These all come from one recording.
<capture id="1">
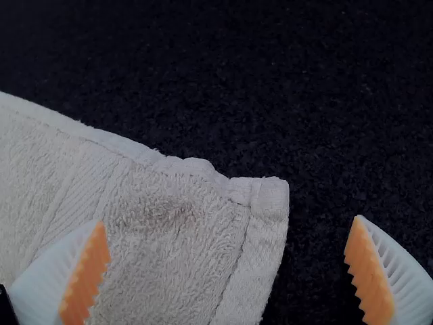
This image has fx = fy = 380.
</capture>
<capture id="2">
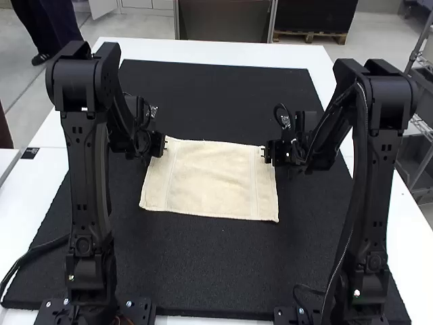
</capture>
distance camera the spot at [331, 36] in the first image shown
Depth: 15.5 cm.
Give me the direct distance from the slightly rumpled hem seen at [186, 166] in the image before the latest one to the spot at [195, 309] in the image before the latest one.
My estimate is 4.9 cm.
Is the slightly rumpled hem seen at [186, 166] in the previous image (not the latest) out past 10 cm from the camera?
yes
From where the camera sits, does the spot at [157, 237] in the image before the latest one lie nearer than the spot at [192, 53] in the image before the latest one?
yes
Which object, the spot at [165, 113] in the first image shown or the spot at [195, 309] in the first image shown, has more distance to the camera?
The spot at [165, 113] in the first image shown.
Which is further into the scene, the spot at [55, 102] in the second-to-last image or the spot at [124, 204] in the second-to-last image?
The spot at [55, 102] in the second-to-last image is the more distant one.
